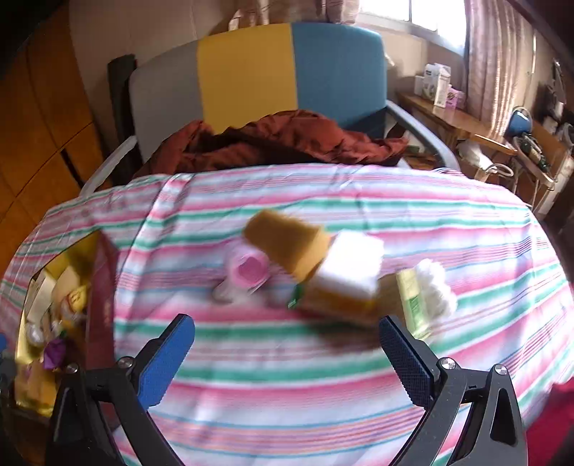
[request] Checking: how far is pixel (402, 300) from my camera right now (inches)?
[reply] About 6.9 inches.
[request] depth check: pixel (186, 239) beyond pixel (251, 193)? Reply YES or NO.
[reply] NO.
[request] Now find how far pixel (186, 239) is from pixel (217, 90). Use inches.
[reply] About 29.0 inches.
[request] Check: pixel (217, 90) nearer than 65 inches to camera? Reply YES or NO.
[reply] YES.
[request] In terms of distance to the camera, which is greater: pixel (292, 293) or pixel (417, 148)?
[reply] Pixel (417, 148).
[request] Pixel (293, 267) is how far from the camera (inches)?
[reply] About 7.7 inches.
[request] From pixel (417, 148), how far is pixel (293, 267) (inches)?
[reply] About 56.8 inches.
